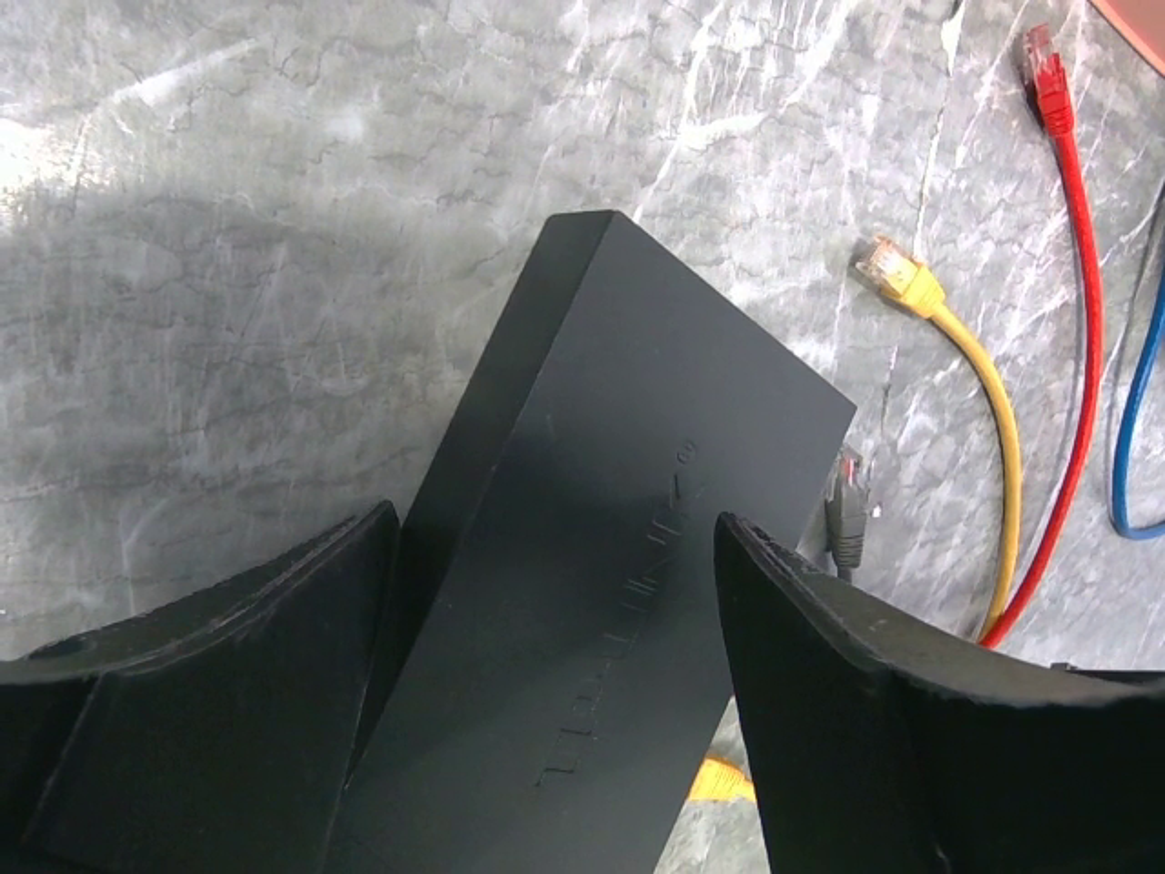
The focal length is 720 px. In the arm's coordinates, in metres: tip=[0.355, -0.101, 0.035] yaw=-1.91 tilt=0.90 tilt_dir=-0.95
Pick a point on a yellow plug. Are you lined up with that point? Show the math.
Yellow plug: at (903, 281)
Where the gripper would land if lowered vertically: (551, 526)
Offset right in the image ≈ 0.139 m
Offset up in the image ≈ 0.053 m
Image right, in the arm's axes = (cos(yaw), sin(yaw)) = (cos(-1.91), sin(-1.91)) = (-0.333, -0.943)
Image up, in the arm's axes = (-sin(yaw), cos(yaw)) = (0.943, -0.333)
Move = offset right * image right + offset up * image up = 0.139 * (-0.333, -0.943) + 0.053 * (0.943, -0.333) = (0.004, -0.149) m
Target = tip + move = (0.355, -0.101) + (0.004, -0.149) = (0.359, -0.250) m
Length of the move = sqrt(0.004^2 + (-0.149)^2) = 0.149 m
Lined up (within 0.02 m)? 0.149 >= 0.02, so no
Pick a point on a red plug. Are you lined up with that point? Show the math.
Red plug: at (1045, 68)
Where the gripper would land if lowered vertically: (551, 526)
Offset right in the image ≈ 0.220 m
Offset up in the image ≈ 0.132 m
Image right, in the arm's axes = (cos(yaw), sin(yaw)) = (cos(-1.91), sin(-1.91)) = (-0.333, -0.943)
Image up, in the arm's axes = (-sin(yaw), cos(yaw)) = (0.943, -0.333)
Move = offset right * image right + offset up * image up = 0.220 * (-0.333, -0.943) + 0.132 * (0.943, -0.333) = (0.051, -0.251) m
Target = tip + move = (0.355, -0.101) + (0.051, -0.251) = (0.406, -0.352) m
Length of the move = sqrt(0.051^2 + (-0.251)^2) = 0.256 m
Lined up (within 0.02 m)? 0.256 >= 0.02, so no
